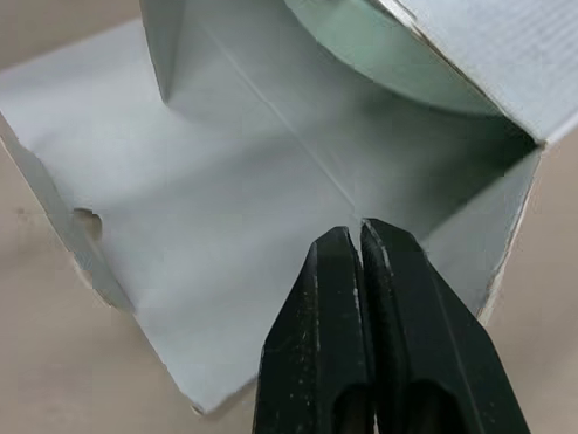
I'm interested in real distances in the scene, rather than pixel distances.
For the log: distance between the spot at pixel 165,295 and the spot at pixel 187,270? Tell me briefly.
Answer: It's about 0.9 centimetres.
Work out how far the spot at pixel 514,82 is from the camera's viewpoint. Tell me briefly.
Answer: 9.0 centimetres from the camera.
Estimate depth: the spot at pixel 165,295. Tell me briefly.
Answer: Estimated at 13.2 centimetres.
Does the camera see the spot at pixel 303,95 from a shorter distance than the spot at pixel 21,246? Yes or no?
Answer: no
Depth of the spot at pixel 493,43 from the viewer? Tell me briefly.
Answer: 9.2 centimetres, roughly.
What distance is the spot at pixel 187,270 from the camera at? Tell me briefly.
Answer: I'd estimate 13.6 centimetres.
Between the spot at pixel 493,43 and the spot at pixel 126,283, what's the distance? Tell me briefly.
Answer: Around 11.2 centimetres, point to point.
